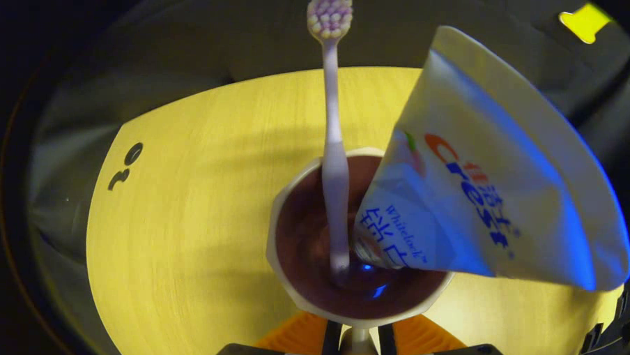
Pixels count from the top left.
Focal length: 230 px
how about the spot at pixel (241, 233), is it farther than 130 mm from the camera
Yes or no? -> Yes
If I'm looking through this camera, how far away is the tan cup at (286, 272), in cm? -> 7.8 cm
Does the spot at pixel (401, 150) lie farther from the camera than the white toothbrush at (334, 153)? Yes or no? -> No
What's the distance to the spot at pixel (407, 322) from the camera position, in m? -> 0.077 m
